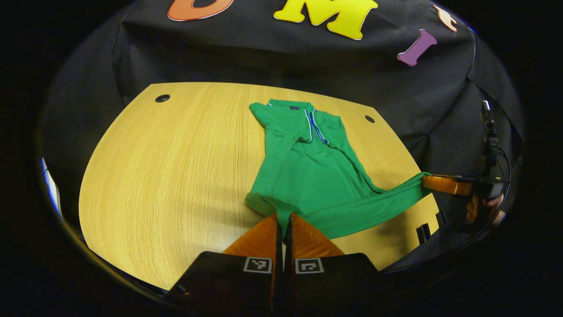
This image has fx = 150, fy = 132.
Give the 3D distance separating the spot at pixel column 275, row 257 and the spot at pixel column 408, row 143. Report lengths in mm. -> Best guess: 1061 mm.
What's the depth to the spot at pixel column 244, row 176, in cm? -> Depth: 23.6 cm.
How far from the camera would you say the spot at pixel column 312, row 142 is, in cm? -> Maybe 30.8 cm.
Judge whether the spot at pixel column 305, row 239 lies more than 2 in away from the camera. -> Yes.
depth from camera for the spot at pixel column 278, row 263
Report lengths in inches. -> Depth: 2.6 in.
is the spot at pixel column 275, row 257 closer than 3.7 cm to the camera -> No.
